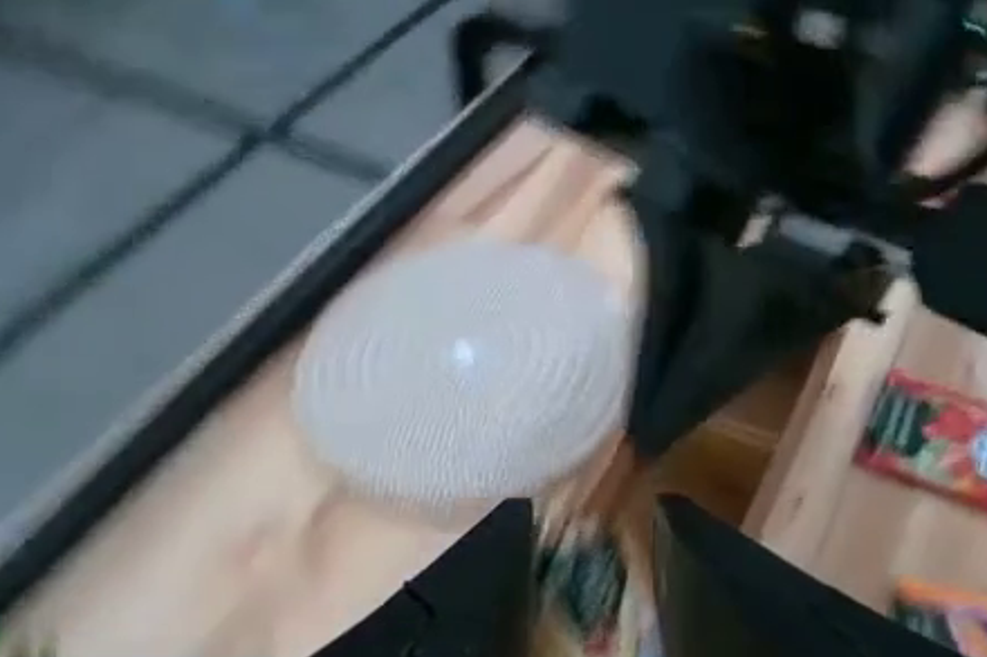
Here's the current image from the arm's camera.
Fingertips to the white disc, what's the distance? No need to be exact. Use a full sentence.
The white disc lies roughly 31 centimeters from the fingertips.
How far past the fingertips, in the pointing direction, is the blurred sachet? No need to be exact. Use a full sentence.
Looking down the gripper's axis, the fingertips are behind the blurred sachet by 12 centimeters.
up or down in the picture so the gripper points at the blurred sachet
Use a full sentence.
In this camera frame, the fingers aim at the blurred sachet once they move down.
